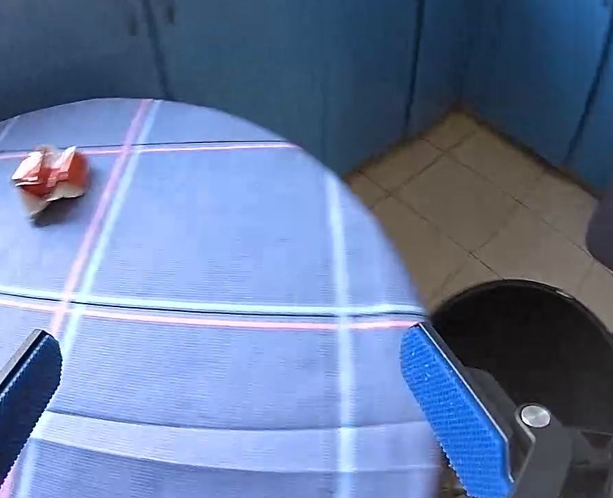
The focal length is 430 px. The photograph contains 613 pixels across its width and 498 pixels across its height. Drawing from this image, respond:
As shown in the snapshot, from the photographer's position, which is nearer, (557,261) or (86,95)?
(86,95)

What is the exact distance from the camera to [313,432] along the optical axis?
198mm

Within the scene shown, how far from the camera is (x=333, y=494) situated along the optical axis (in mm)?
178

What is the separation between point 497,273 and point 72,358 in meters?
1.017

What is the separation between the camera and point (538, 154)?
1.331 m

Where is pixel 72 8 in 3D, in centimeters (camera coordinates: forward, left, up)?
(43.7, 30.3, 32.1)

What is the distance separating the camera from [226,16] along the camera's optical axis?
61.8cm

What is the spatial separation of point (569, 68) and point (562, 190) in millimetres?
394

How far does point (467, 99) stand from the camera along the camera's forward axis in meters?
1.400

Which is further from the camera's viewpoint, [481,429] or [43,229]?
[43,229]

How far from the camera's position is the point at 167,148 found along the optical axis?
33.7 cm

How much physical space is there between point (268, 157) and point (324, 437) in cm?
21.5

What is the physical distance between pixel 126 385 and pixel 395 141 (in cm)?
119.1

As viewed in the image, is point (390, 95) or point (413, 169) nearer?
point (390, 95)

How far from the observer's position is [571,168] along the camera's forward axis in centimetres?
120.5

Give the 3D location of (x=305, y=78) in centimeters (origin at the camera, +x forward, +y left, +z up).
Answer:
(83.7, -0.6, 35.2)

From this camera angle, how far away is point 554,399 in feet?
1.212

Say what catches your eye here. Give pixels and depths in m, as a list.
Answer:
- black bin (542, 362): 0.377 m
